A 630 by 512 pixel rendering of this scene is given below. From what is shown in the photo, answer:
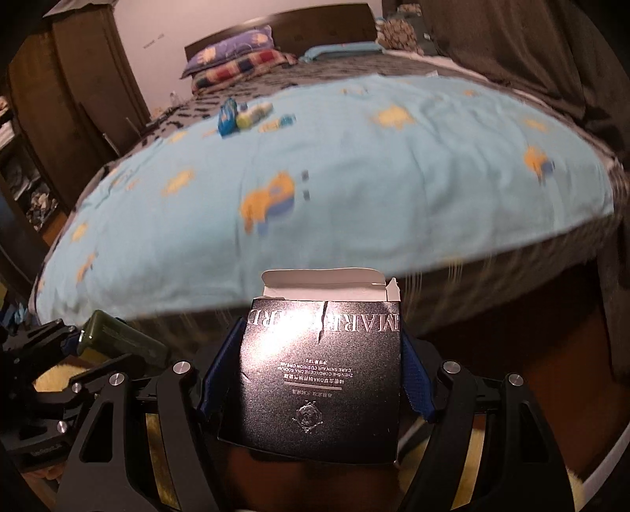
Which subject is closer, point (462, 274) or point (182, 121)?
point (462, 274)

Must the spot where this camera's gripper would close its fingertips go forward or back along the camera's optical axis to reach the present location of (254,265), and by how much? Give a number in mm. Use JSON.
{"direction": "forward", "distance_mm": 54}

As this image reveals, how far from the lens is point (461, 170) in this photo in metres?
0.173

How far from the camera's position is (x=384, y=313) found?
0.328 feet

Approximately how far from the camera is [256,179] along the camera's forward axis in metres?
0.214

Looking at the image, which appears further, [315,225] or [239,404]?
[315,225]

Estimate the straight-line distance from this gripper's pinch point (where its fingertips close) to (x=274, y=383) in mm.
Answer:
49

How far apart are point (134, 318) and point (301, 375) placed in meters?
0.218

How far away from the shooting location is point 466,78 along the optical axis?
50.4 centimetres

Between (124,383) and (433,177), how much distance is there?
0.229m

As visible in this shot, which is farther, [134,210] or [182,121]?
[182,121]

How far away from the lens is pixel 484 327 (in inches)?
17.29

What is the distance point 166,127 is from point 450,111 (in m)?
1.052

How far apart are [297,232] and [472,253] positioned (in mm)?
144

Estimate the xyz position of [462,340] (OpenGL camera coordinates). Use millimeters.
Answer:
(328, -178, -442)

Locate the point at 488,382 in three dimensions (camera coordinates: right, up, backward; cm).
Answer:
(6.4, -4.5, -6.3)

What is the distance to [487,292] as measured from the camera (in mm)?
220

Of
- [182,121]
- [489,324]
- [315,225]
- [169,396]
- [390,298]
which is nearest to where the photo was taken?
[169,396]

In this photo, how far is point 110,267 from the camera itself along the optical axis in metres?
0.208

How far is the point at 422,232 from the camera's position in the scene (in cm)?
17.1

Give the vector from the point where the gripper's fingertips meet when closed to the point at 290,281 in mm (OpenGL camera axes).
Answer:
(-14, 24, -5)

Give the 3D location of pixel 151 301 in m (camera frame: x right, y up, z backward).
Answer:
(-0.158, -0.041, -0.195)

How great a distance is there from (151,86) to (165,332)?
230.6 cm

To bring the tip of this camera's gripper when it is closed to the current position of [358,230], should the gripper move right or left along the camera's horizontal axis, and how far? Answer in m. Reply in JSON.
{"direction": "right", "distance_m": 0.031}

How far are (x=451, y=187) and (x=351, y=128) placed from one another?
0.436 ft

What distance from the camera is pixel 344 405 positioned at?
0.249 feet

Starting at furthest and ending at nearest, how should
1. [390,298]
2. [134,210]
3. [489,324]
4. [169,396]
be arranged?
[489,324]
[134,210]
[390,298]
[169,396]
